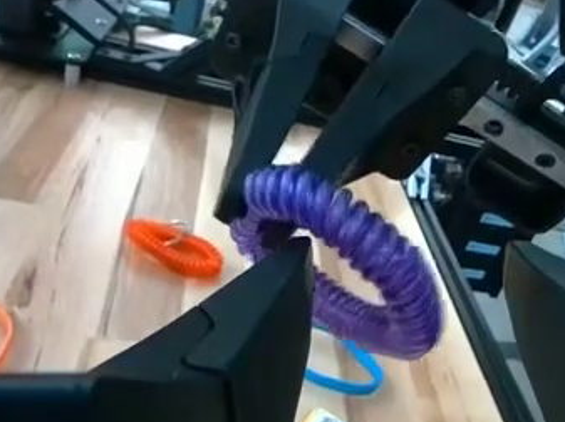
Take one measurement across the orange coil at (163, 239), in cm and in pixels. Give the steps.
Physical size ≈ 6.5 cm
Edge pixels: (130, 220), (219, 273)
Apparent size = √((219 − 130)² + (273 − 220)²) = 104 px
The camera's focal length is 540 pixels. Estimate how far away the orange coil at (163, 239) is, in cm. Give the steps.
Depth = focal length × physical size ÷ apparent size = 540 × 6.5 ÷ 104 = 33.8 cm
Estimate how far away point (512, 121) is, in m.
0.17
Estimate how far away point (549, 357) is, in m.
0.09
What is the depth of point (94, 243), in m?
0.33
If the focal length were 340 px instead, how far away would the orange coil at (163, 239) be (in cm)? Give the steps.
Depth = focal length × physical size ÷ apparent size = 340 × 6.5 ÷ 104 = 21.2 cm
